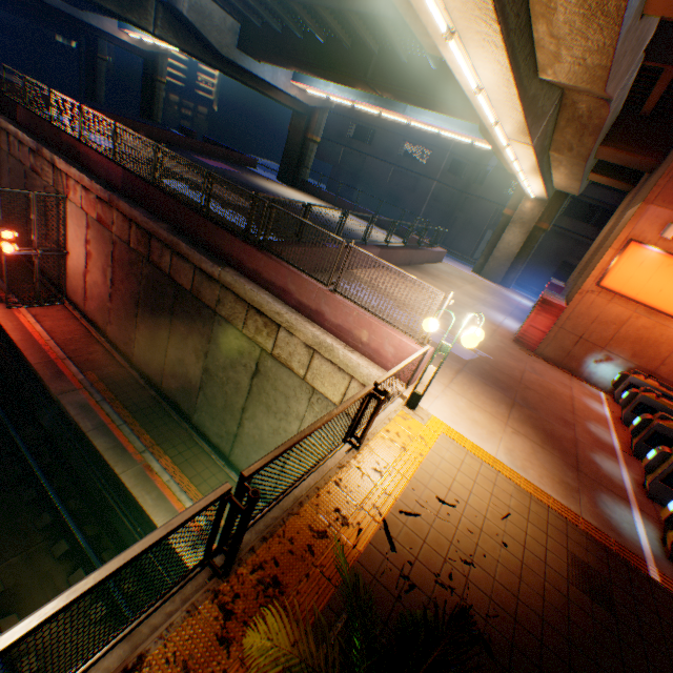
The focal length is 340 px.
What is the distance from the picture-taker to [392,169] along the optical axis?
129 ft

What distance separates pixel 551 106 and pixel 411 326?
29.2 ft

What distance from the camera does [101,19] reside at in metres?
35.0

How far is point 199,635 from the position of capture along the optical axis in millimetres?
2736

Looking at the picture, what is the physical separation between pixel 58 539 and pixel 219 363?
621cm

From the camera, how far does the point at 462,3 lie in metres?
4.97

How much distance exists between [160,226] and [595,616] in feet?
42.0

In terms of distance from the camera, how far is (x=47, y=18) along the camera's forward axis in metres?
42.9

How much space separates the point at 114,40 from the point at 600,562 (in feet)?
187

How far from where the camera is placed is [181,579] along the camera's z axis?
3.02 metres

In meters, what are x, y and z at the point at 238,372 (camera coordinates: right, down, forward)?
(-2.98, 1.10, 10.19)

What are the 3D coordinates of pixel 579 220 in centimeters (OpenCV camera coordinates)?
(2258, -1078, 3122)

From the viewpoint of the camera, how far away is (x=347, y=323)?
7875mm

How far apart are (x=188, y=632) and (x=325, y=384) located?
5.82m

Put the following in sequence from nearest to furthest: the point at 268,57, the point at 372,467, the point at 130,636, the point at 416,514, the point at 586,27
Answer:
the point at 130,636
the point at 416,514
the point at 372,467
the point at 586,27
the point at 268,57

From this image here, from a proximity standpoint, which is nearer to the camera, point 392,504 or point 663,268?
point 392,504

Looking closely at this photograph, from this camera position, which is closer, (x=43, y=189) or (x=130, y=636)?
(x=130, y=636)

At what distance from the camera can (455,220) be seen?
38.4 meters

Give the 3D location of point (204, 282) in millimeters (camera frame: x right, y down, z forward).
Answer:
(-3968, -1628, 10117)

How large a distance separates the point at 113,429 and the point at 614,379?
16956 mm

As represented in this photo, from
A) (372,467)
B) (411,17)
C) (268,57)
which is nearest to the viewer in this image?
(372,467)

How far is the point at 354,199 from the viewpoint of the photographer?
42.3 meters

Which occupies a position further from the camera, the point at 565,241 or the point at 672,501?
the point at 565,241
